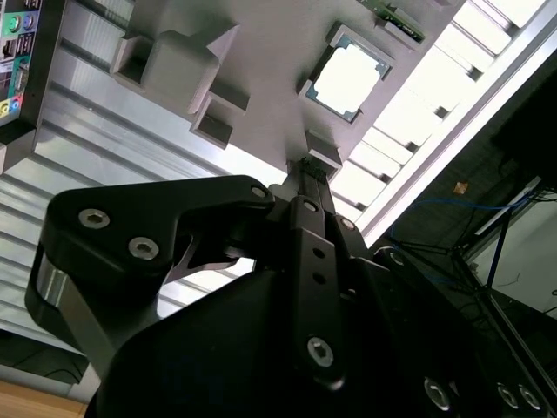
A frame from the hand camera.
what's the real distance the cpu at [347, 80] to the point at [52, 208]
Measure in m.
About 0.249 m
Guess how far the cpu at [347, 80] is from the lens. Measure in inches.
About 10.8 in
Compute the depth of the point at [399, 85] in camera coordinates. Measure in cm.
About 29.1 cm
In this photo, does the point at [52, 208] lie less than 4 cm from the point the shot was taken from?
No
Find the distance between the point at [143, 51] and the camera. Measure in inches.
About 10.6 in
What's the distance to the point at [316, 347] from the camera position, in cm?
About 6.7 cm
